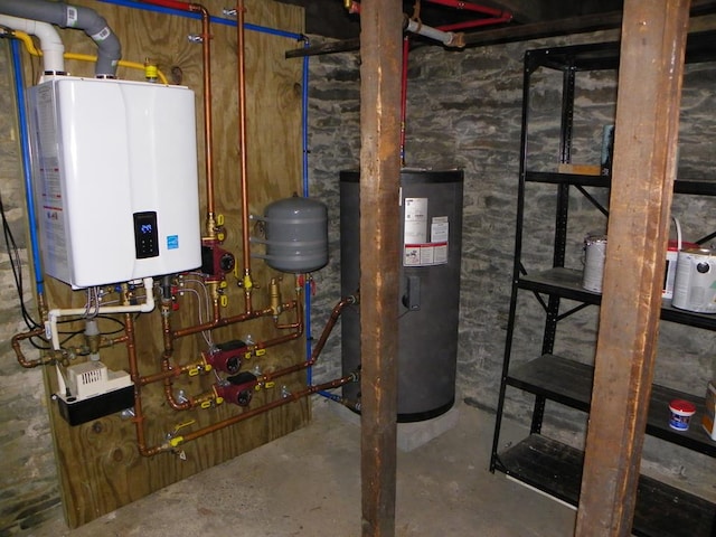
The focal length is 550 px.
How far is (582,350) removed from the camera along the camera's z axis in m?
2.81

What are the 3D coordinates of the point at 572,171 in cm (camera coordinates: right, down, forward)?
(93, -42, 239)

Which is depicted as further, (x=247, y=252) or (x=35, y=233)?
(x=247, y=252)

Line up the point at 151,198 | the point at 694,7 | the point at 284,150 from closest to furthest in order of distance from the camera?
1. the point at 694,7
2. the point at 151,198
3. the point at 284,150

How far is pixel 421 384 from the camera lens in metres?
2.92

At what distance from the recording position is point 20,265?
2107 mm

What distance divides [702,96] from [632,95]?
1624 millimetres

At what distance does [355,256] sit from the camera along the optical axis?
2873 millimetres

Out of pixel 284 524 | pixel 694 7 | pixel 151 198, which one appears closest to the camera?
pixel 694 7

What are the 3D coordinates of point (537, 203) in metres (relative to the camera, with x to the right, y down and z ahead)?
(0.92, -0.34, 2.85)

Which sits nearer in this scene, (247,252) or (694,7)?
(694,7)

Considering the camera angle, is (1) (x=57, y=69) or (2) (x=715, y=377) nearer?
(1) (x=57, y=69)

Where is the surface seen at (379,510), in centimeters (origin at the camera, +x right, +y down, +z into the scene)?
(6, 71, 163)

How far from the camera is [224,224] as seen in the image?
2.61m

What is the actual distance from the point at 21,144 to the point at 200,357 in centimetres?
118

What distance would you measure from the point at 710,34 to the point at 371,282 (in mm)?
1437

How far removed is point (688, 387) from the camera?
8.16 ft

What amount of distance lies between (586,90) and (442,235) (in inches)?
37.3

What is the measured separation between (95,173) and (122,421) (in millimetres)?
1156

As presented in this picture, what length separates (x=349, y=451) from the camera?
2920 millimetres

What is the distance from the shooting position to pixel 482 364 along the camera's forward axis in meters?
3.22

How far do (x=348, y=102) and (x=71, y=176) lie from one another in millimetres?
1655

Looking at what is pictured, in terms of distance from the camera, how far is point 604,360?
1.13m
